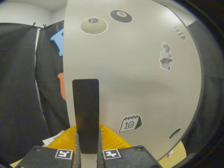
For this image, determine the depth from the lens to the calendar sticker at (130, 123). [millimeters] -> Roughly 174 millimeters.
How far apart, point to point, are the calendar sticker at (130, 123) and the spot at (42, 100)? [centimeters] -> Roughly 108.5 centimeters.
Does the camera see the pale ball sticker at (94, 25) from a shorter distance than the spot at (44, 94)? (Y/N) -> Y.
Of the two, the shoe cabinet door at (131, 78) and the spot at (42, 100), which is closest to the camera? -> The shoe cabinet door at (131, 78).
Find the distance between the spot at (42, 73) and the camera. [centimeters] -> Roughly 86.3 centimeters.
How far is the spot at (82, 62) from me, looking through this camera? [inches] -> Roughly 6.3 inches.
